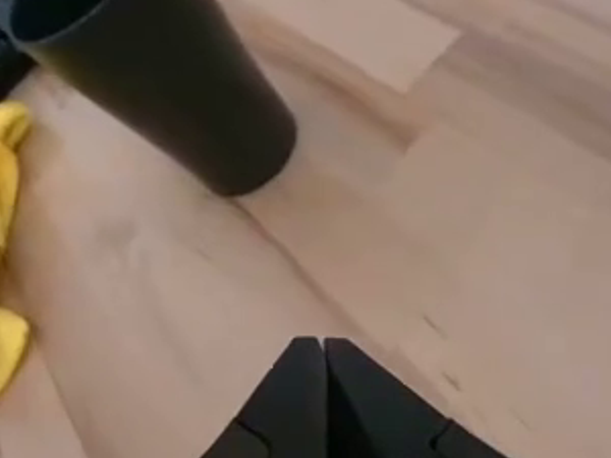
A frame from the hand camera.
Pixel (x=288, y=355) or pixel (x=581, y=198): which one is nearer the camera?
=> Pixel (x=288, y=355) is nearer the lens.
Quick one: depth of pixel (x=559, y=39)? A rough figure will do.
=> Around 30 cm.
How far does pixel (x=465, y=294) sit from pixel (x=288, y=355)? A rough figure will do.
=> About 18 cm apart.
Which is at less depth: pixel (x=275, y=420) or pixel (x=591, y=235)?
=> Pixel (x=275, y=420).
Next, the distance between pixel (x=591, y=235) and pixel (x=508, y=294). A rough figure will do.
=> My estimate is 4 cm.
